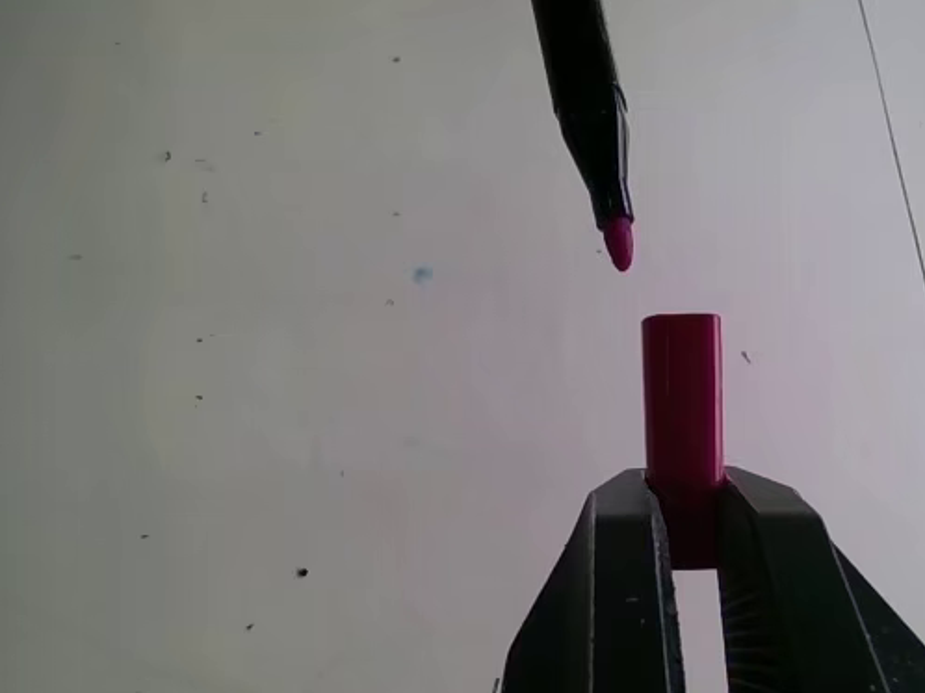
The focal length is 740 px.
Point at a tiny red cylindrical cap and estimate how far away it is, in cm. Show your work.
Pixel: (682, 342)
Opposite edges: (680, 314), (687, 567)
Apparent size = sqrt((687 - 680)**2 + (567 - 314)**2) = 253 px
True size ~ 3.4 cm
Depth = focal length * true size / apparent size = 740 * 3.4 / 253 = 9.9 cm
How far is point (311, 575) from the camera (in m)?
0.143
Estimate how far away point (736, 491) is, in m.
0.089
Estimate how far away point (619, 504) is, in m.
0.085
